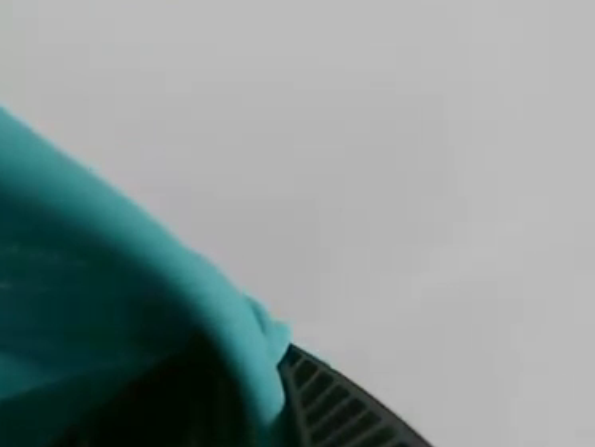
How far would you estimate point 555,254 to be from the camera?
1.430 ft

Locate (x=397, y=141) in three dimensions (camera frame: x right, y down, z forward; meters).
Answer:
(0.060, -0.049, 0.427)

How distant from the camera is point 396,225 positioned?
430 millimetres

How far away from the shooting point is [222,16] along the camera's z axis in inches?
16.42

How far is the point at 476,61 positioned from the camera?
42.5 centimetres

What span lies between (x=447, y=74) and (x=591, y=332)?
181 mm

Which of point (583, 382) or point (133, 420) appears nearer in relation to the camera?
point (133, 420)

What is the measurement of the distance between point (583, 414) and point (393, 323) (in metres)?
0.133

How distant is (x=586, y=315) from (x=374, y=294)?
13.2 cm

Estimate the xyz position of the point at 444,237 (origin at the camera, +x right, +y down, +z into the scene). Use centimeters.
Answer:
(8.9, 0.8, 43.2)

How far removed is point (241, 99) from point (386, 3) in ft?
0.334

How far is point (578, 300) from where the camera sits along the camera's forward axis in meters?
0.439

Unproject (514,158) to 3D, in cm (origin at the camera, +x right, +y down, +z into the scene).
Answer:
(13.1, -3.9, 43.1)

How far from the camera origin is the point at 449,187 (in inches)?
16.93

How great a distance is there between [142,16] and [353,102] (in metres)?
0.131

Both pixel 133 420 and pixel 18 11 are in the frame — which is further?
pixel 18 11

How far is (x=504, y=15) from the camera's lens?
16.69 inches

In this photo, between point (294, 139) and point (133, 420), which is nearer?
point (133, 420)

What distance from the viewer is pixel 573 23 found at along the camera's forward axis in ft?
1.398

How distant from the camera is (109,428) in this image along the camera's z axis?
102 mm

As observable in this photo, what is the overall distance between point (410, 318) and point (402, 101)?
13.1 centimetres
